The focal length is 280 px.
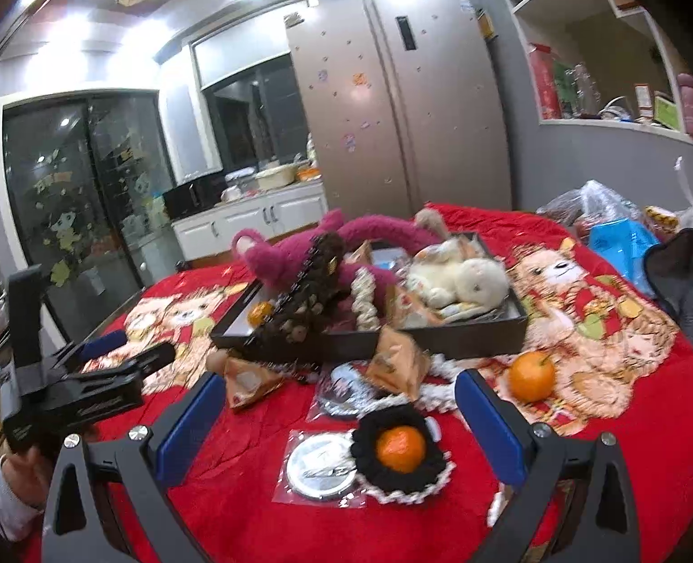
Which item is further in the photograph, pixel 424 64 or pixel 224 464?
pixel 424 64

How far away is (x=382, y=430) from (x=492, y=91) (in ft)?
4.480

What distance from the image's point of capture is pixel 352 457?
0.442 feet

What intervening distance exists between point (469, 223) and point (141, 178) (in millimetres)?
2310

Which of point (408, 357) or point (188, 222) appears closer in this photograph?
point (408, 357)

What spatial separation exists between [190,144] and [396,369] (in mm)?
2552

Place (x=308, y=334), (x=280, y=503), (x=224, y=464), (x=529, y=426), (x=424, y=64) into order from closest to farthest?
(x=529, y=426), (x=280, y=503), (x=224, y=464), (x=308, y=334), (x=424, y=64)

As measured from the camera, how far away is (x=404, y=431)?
143 mm

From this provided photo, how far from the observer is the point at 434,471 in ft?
0.408

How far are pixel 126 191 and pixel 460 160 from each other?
218.8cm

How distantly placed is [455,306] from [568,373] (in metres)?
0.126

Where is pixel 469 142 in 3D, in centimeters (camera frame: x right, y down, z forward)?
(54.9, -62.4, 104.2)

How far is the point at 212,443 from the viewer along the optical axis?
0.185 m

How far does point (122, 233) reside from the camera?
57.58 inches

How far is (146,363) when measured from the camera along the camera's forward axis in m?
0.155

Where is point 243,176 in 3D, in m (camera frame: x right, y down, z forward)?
(-0.800, -0.830, 1.950)

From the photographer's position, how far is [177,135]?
6.161 ft

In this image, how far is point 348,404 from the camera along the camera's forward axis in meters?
0.200

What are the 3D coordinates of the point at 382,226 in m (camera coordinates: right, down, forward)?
(0.039, -0.059, 0.293)

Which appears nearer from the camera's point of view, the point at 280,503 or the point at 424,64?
the point at 280,503

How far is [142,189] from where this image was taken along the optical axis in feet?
5.495

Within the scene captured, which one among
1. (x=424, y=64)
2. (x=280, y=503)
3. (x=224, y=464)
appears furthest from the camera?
(x=424, y=64)

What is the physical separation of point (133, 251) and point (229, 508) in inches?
85.64
